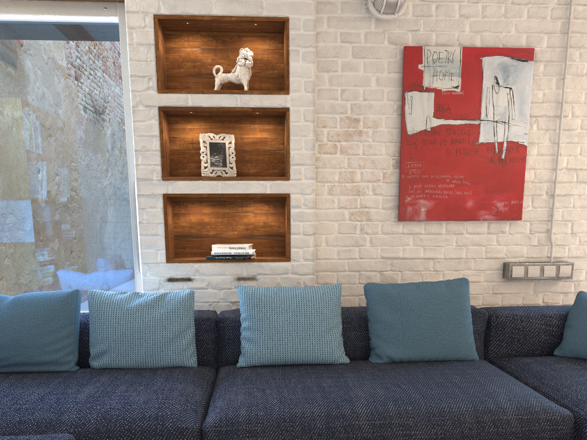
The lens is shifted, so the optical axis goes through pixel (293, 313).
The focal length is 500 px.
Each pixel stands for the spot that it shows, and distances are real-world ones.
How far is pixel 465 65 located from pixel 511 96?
32 centimetres

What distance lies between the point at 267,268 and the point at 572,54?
213 centimetres

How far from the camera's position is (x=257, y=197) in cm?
278

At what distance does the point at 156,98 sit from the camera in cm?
259

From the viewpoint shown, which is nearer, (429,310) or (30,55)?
(429,310)

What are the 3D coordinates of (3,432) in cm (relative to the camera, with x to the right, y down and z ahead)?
(-103, 43, 178)

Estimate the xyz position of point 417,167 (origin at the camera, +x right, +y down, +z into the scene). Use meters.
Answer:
(0.71, -0.84, 2.88)

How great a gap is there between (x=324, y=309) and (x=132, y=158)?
1423mm

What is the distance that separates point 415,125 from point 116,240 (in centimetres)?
186

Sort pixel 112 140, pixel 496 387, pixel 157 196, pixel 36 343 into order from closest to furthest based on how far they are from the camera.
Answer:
pixel 496 387, pixel 36 343, pixel 157 196, pixel 112 140

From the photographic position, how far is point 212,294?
279 centimetres

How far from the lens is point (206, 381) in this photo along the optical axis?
231cm

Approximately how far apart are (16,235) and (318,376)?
6.56ft

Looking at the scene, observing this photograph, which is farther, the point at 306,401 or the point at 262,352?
the point at 262,352

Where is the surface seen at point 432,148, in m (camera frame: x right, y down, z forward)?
(0.80, -0.95, 2.87)

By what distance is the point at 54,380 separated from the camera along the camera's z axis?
224cm

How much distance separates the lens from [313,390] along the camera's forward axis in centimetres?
206

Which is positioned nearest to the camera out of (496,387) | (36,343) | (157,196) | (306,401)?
(306,401)

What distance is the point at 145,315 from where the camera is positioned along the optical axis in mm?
2396

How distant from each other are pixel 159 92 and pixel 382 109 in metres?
1.23

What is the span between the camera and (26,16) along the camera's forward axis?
269 centimetres

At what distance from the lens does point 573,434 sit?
1922 mm
